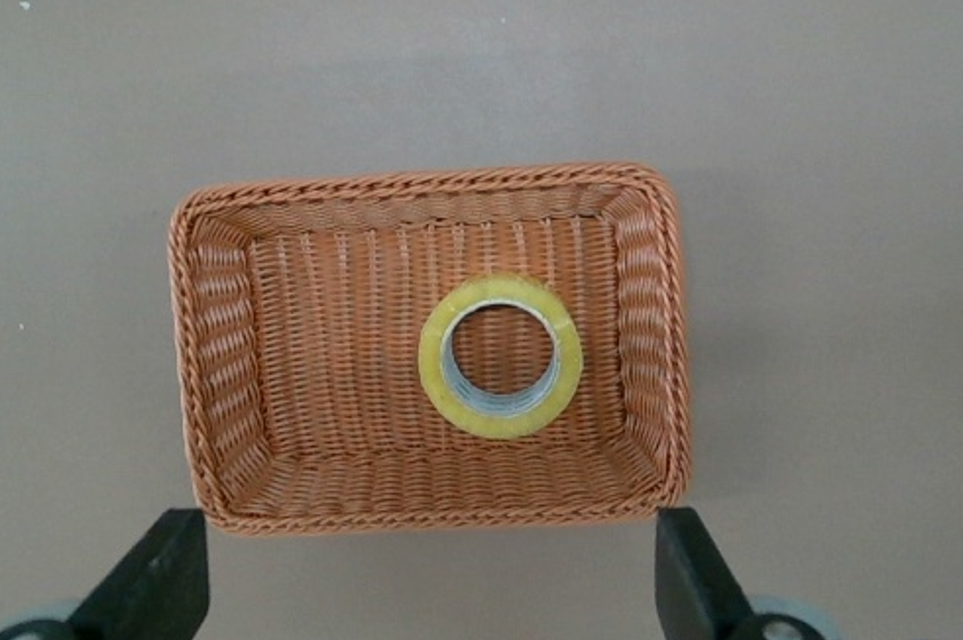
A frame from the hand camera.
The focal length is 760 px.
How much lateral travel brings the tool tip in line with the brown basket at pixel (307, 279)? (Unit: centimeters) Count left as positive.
12.0

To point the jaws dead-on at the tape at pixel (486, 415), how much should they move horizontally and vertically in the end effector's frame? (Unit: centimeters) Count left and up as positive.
[-1.3, -8.9]

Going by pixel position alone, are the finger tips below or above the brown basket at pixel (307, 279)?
Below.

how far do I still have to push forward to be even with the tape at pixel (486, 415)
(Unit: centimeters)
34.7

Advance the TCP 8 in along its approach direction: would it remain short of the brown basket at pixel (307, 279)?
Yes.

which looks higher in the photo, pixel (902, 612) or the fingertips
The fingertips.

